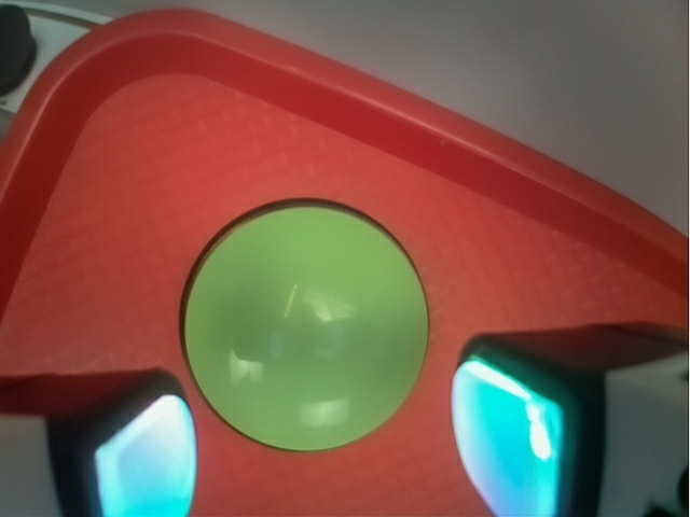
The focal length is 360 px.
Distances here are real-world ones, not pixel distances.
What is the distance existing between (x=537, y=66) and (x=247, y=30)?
130 millimetres

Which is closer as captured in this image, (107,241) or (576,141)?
(107,241)

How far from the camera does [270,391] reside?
0.098 metres

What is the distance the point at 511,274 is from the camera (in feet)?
0.469

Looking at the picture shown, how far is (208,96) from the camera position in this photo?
137mm

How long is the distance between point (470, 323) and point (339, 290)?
2.69 inches

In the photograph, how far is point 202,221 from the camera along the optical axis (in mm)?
134

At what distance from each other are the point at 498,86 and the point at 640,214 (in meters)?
0.081

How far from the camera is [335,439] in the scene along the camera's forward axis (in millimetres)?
99

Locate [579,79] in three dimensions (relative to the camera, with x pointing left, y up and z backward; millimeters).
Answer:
(-119, 88, -157)

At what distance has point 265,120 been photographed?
0.454 feet

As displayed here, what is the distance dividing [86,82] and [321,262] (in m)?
0.113

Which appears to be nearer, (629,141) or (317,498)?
(317,498)

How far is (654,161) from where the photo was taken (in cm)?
15.7

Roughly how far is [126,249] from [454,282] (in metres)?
0.127

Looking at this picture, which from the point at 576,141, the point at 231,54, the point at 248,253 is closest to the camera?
the point at 248,253

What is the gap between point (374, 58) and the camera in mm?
148

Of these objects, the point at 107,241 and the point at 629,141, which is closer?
the point at 107,241

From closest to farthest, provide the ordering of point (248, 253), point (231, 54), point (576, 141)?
point (248, 253), point (231, 54), point (576, 141)

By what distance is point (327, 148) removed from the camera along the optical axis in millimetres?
140

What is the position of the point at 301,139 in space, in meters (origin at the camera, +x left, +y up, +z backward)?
(0.010, 0.049, -0.139)

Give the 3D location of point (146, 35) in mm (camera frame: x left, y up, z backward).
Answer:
(66, 83, -122)

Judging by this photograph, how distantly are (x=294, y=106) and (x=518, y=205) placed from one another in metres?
0.098
